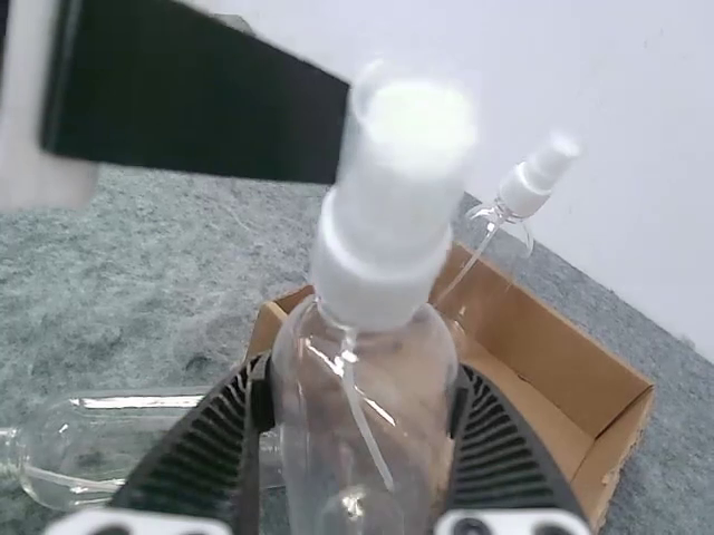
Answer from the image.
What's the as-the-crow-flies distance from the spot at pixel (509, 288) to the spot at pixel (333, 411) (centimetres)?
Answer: 21.7 cm
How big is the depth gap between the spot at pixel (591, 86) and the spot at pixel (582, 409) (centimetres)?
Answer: 11.7 cm
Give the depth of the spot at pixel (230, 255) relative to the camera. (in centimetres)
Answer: 32.7 cm
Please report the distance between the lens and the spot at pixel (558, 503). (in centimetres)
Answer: 8.0 cm
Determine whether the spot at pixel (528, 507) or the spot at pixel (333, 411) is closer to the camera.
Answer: The spot at pixel (528, 507)
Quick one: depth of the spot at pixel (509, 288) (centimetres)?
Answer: 30.6 cm
